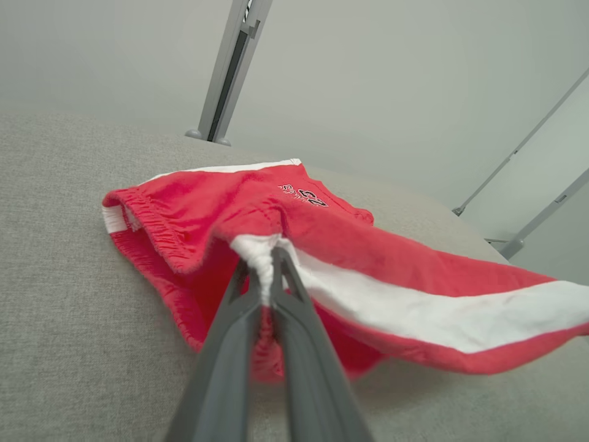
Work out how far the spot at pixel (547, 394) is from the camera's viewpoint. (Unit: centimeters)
Approximately 30.6 centimeters.
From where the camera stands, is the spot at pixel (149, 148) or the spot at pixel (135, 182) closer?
The spot at pixel (135, 182).
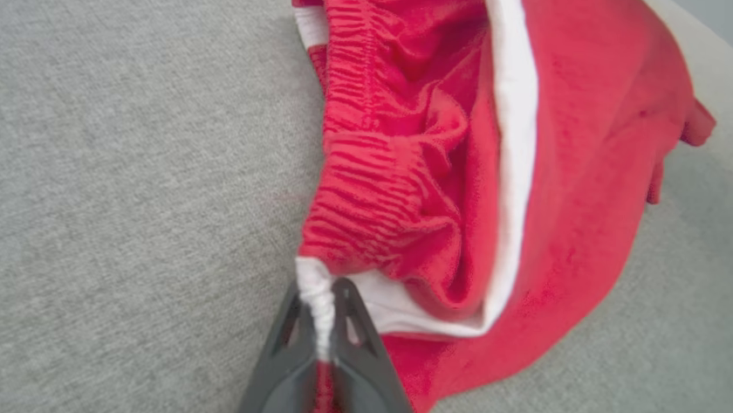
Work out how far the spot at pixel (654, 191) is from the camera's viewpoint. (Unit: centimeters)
Approximately 21.4 centimeters.
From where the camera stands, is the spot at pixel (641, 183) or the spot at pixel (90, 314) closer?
The spot at pixel (90, 314).
